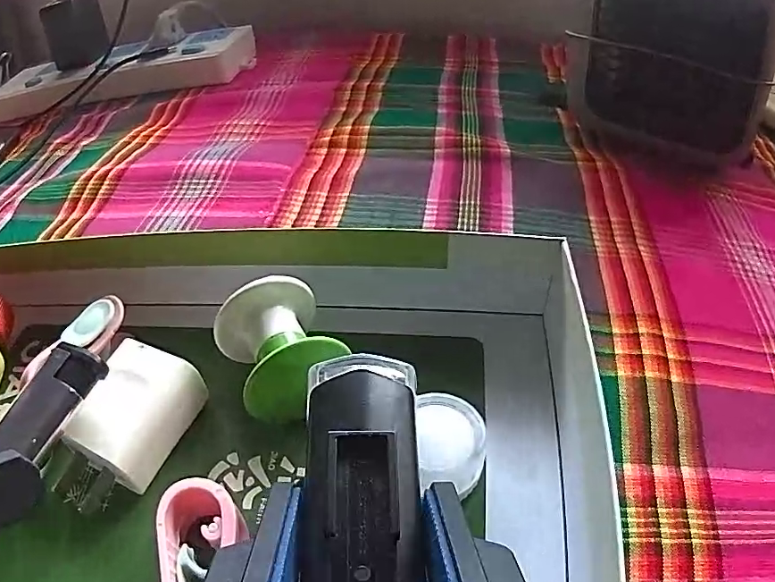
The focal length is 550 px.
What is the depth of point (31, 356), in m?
0.195
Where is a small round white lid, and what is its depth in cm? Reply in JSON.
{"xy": [450, 442], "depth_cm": 13.9}
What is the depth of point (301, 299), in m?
0.168
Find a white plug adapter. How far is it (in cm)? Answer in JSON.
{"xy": [133, 425], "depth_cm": 14.7}
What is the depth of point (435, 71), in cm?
34.8
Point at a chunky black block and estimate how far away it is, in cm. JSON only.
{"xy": [361, 505], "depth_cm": 10.9}
